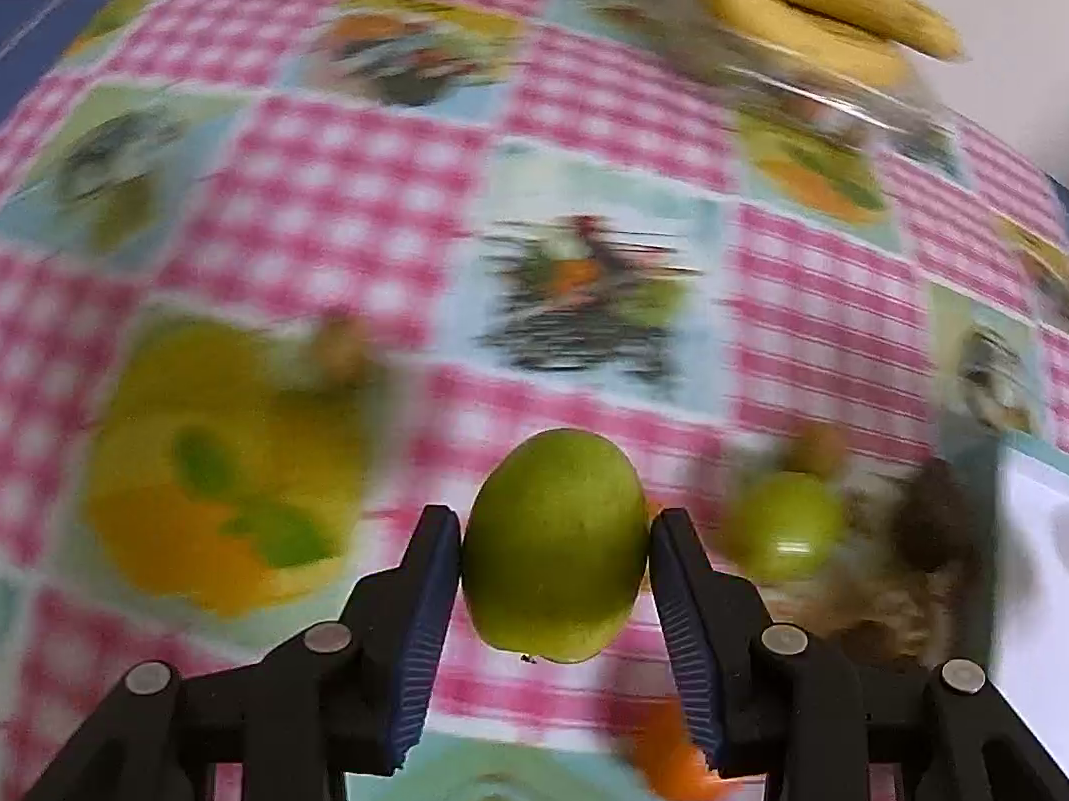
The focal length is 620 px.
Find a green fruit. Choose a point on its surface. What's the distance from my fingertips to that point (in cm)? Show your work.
Where the fingertips would meet: pixel (545, 519), depth: about 13.1 cm
Green fruit: pixel (556, 533), depth: about 10.1 cm
Forward = object depth - fingertip depth = 10.1 - 13.1 = -3.0 cm
Right of the fingertips: about 0.2 cm
Down from the fingertips: about -0.5 cm
Total distance = sqrt(forward^2 + right^2 + down^2) = sqrt((-3.0)^2 + 0.2^2 + (-0.5)^2) = 3.0 cm
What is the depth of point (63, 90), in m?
0.24
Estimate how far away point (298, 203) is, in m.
0.24
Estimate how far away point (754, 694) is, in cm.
6.6
